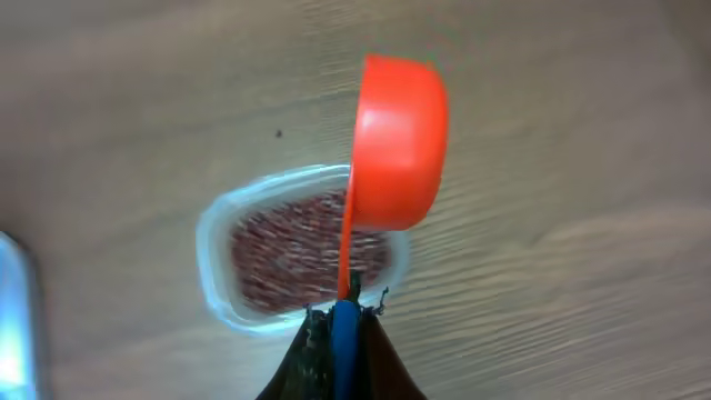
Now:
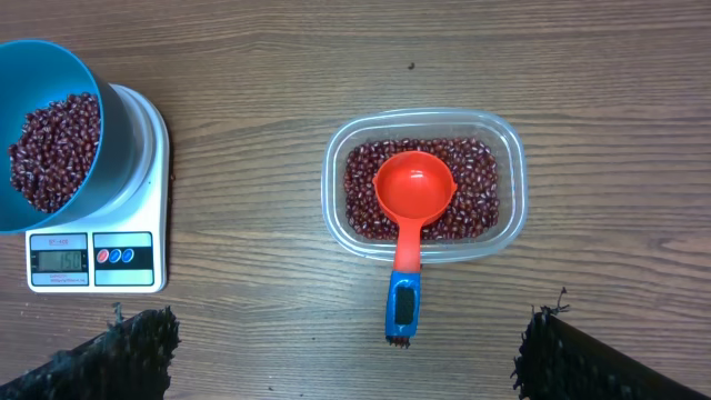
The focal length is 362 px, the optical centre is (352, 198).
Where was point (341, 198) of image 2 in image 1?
[231, 277]
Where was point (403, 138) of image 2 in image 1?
[281, 203]
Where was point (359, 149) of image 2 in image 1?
[240, 224]
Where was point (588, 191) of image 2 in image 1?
[465, 210]
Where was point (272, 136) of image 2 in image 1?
[151, 231]
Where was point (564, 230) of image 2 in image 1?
[455, 251]
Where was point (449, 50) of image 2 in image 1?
[311, 112]
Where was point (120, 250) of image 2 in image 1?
out of view
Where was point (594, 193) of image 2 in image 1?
[471, 211]
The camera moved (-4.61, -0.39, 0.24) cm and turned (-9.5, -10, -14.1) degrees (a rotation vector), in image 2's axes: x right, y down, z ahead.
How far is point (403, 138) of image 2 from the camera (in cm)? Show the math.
Match in image 1: (281, 203)
Lens distortion: small
Without the rotation = (281, 203) rotated by (9.5, 10, 14.1) degrees = (352, 134)
Shift in x = 352 - 403 = -51 px
Pixels from centre = 352 - 352 = 0 px
Depth = (focal length × move right - pixels from centre × move ahead) / shift = (362 × (-4.61) - 0 × 0.24) / (-51) = (-1668.82 - 0) / (-51) = -1668.82 / (-51) = 32.7 cm
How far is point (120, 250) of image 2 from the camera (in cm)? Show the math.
Match in image 1: out of view, so can't triangulate
Estimated depth ≈ 36.8 cm
